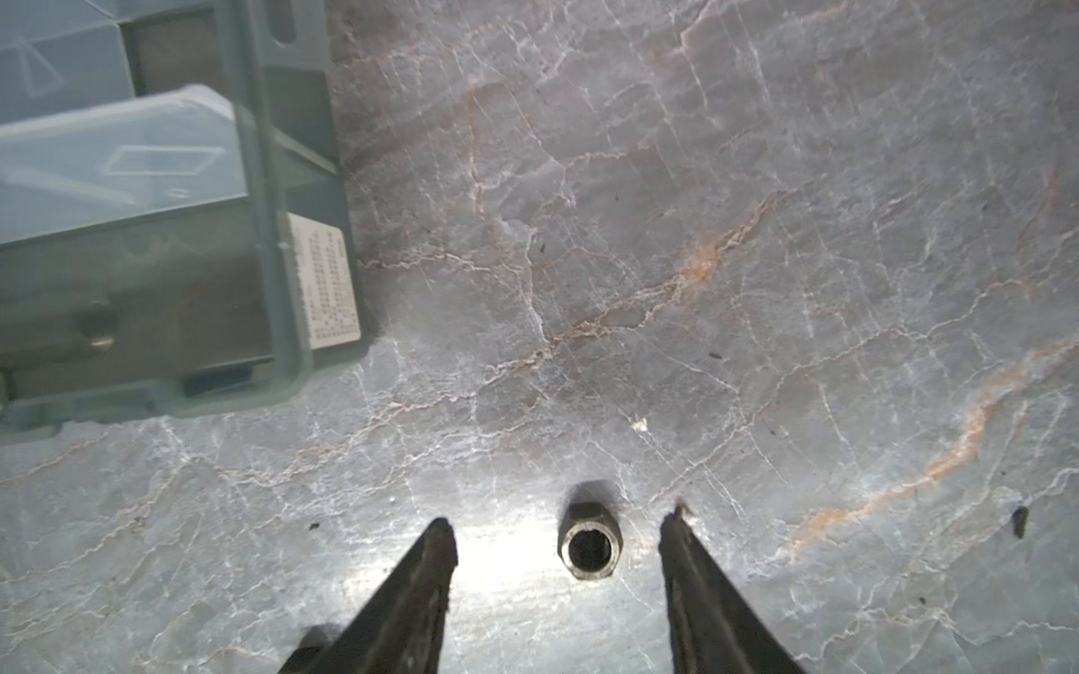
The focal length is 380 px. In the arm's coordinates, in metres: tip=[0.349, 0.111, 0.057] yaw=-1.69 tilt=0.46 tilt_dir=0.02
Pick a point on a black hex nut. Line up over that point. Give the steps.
Black hex nut: pixel (589, 540)
Where the gripper would land: (557, 466)
Gap right in the image ≈ 0.011 m
Gap up in the image ≈ -0.024 m
Image right, in the arm's axes = (cos(yaw), sin(yaw)) = (cos(-1.69), sin(-1.69)) = (-0.119, -0.993)
Image up, in the arm's axes = (-sin(yaw), cos(yaw)) = (0.993, -0.119)
Move = gap right · image right + gap up · image up = 0.011 · (-0.119, -0.993) + (-0.024) · (0.993, -0.119) = (-0.025, -0.008) m
Goal = tip + move = (0.349, 0.111) + (-0.025, -0.008) = (0.324, 0.103) m
Length of the move = √((-0.025)² + (-0.008)²) = 0.026 m
Already lined up (within 0.02 m)? 0.026 ≥ 0.02, so no
